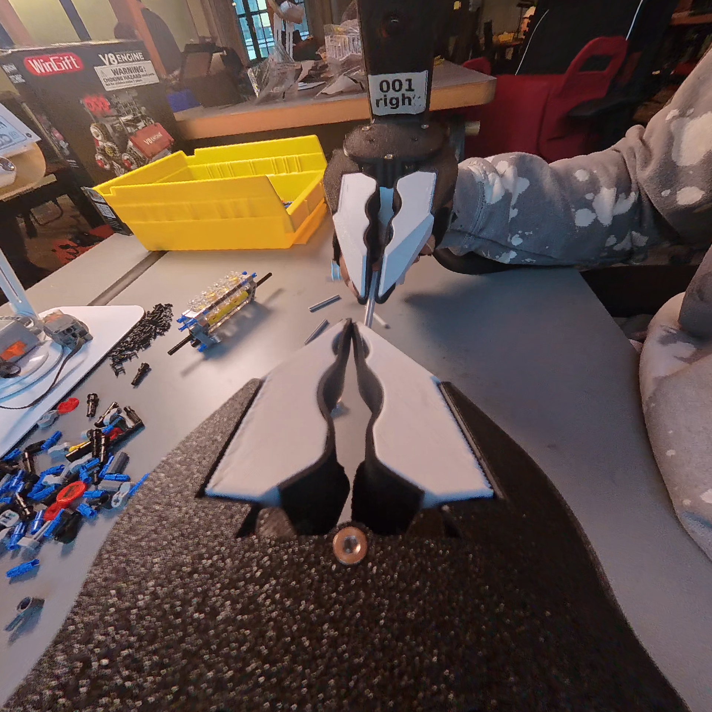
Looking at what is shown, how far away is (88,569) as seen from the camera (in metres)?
0.177

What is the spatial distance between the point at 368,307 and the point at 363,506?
122 mm

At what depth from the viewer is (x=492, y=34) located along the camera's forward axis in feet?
14.235

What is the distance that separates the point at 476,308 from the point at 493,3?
22.855 ft

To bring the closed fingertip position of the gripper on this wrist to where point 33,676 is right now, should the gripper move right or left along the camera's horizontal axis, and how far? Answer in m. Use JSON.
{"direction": "left", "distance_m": 0.046}

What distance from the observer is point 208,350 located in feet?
1.012

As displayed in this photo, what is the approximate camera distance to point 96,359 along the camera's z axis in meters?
0.311

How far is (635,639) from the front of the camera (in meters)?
0.045

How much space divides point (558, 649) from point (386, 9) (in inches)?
10.30

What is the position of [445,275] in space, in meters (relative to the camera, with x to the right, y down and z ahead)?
(0.107, -0.096, 0.356)

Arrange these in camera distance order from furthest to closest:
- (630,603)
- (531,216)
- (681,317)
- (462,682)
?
1. (531,216)
2. (681,317)
3. (630,603)
4. (462,682)

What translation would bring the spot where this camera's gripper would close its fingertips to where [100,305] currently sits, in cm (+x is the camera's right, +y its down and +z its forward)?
(-34.1, -5.3, 24.6)

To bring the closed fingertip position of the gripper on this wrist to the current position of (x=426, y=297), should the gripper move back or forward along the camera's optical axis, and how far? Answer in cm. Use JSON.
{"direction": "forward", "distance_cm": 17.6}

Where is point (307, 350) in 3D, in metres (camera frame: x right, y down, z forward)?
(-0.018, -0.002, 0.111)

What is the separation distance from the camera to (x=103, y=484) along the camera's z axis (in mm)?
207

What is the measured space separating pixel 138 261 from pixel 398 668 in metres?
0.605

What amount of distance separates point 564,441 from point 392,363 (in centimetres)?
16.7

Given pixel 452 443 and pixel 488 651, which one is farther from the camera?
pixel 452 443

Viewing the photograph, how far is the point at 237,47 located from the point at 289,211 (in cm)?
534.0

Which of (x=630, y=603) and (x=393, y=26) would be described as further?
(x=393, y=26)

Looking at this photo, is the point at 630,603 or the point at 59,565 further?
the point at 59,565

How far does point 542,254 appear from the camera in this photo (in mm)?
326

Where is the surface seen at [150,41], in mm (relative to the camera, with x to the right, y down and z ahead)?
(-1266, -1935, 1839)

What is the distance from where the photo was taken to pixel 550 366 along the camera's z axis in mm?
244

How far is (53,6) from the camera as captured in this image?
1.386 m

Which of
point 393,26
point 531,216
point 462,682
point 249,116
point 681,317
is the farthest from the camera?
point 249,116

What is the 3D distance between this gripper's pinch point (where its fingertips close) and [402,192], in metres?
0.104
